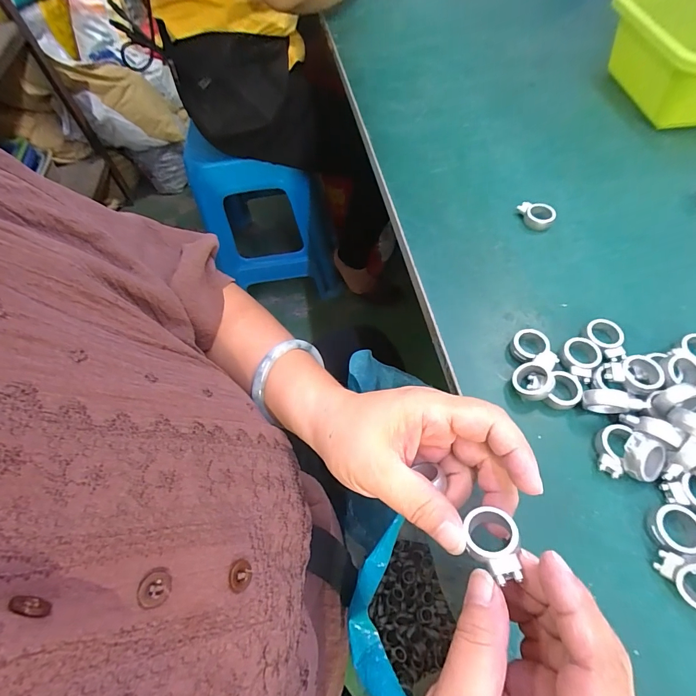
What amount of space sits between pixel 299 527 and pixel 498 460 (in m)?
0.12

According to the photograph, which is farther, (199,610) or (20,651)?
(199,610)

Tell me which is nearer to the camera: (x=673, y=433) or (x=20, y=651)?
(x=20, y=651)

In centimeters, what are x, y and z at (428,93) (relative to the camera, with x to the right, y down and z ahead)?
(10.1, -32.1, 46.7)

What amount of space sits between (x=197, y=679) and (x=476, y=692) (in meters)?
0.11

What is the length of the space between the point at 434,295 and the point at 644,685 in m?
0.26

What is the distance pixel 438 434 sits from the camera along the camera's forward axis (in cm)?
19.8

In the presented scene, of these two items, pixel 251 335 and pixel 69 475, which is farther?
pixel 251 335

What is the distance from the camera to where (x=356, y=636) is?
285 mm

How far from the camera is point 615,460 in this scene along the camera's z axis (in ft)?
0.76

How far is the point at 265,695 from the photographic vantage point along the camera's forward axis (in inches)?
6.58

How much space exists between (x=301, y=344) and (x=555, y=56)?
0.57m

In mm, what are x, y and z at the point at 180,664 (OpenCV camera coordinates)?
(-67, 127, 149)

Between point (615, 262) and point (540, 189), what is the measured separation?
108 mm

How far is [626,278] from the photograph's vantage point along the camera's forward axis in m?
0.32

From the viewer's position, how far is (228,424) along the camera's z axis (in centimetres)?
21.0

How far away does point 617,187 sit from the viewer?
1.222 ft

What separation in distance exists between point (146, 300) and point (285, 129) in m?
0.68

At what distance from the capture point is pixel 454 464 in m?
0.21

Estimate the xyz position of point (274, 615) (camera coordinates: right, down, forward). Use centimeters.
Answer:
(-3.6, 13.2, 18.3)

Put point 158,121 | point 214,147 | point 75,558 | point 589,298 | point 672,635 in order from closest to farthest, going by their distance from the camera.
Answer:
point 75,558 → point 672,635 → point 589,298 → point 214,147 → point 158,121

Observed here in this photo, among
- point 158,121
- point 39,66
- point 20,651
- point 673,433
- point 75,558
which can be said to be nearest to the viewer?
point 20,651

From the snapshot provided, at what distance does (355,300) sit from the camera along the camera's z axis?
3.942ft
